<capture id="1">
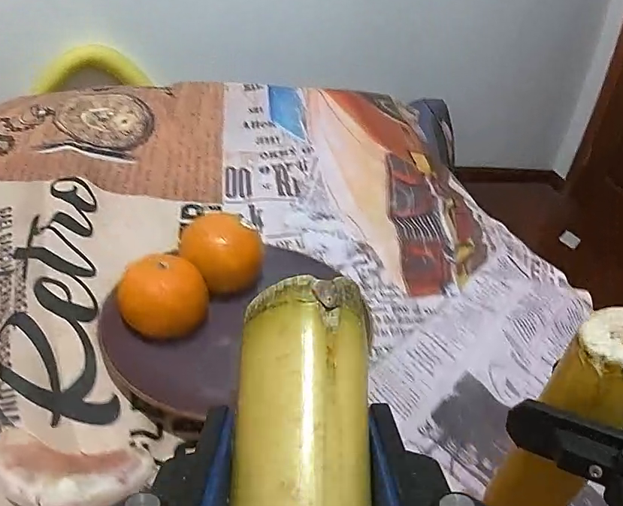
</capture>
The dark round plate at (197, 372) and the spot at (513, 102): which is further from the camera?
The spot at (513, 102).
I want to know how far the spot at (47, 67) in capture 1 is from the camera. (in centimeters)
105.8 cm.
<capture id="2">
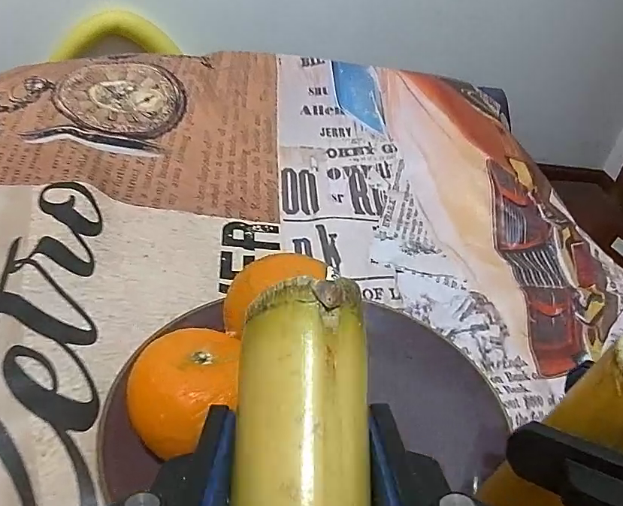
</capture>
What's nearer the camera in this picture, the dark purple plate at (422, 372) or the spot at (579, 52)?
The dark purple plate at (422, 372).
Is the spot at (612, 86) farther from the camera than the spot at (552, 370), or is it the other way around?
The spot at (612, 86).
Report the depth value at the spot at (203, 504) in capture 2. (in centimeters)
7.4 cm.
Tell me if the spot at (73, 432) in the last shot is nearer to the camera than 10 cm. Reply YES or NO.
NO.
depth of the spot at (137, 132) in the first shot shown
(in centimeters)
52.3 cm.
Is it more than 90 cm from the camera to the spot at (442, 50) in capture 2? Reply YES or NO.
YES.
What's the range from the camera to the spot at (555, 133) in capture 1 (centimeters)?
197.8 cm.
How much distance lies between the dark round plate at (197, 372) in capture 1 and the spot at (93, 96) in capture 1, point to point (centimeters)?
44.4 cm.
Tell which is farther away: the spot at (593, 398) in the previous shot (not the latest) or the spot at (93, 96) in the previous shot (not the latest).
The spot at (93, 96) in the previous shot (not the latest).
